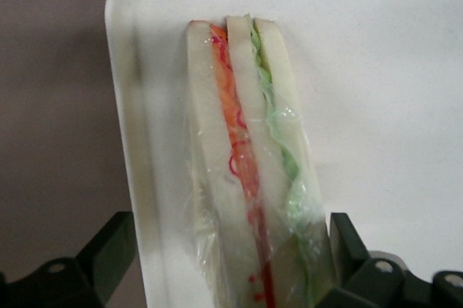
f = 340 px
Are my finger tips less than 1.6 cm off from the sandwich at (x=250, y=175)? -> no
